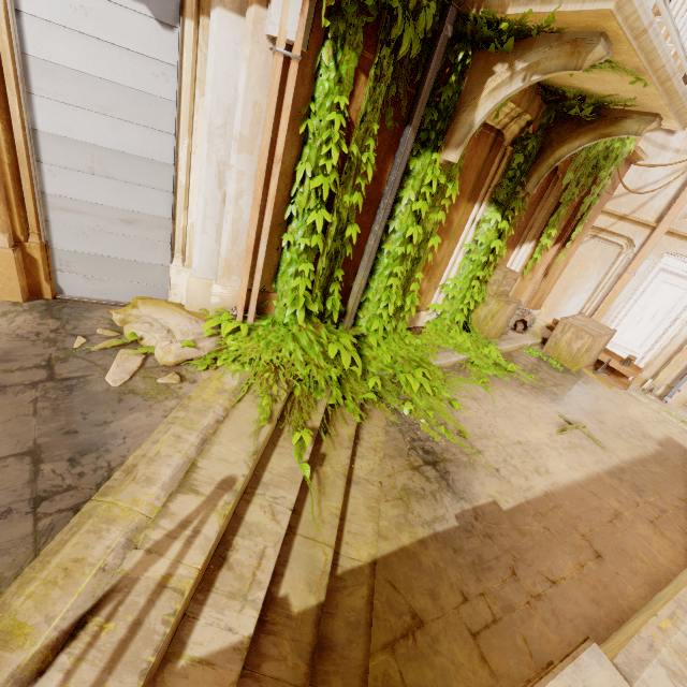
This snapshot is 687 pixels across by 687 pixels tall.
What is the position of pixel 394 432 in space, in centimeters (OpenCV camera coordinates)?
(66, 115, 444)

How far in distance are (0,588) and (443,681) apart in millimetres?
2761

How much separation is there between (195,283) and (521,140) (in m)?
5.53

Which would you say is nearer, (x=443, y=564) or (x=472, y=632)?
(x=472, y=632)

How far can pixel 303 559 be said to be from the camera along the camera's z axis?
262cm

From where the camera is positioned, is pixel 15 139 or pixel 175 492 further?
pixel 15 139

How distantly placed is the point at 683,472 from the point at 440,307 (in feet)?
15.6

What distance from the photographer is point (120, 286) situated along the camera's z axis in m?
4.06

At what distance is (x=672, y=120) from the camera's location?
464cm

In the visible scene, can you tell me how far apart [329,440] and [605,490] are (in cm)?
395

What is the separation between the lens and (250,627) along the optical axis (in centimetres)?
203

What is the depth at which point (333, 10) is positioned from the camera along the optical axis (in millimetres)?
3000

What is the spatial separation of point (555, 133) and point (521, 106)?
94cm

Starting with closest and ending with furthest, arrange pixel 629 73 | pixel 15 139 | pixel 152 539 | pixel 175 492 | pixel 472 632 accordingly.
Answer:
pixel 152 539 → pixel 175 492 → pixel 472 632 → pixel 15 139 → pixel 629 73

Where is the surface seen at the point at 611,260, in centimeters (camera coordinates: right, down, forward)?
(884, -275, 1134)

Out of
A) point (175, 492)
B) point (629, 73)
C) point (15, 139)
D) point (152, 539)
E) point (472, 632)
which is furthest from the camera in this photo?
point (629, 73)

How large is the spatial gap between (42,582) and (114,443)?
3.18ft

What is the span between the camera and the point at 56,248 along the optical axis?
3.68 metres

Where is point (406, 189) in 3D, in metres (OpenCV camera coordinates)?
(0.85, -2.08, 4.64)

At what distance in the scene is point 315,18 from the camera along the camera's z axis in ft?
9.77

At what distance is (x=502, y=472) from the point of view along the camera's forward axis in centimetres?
437

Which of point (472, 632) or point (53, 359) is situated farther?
point (53, 359)

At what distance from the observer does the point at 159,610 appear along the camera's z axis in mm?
1830
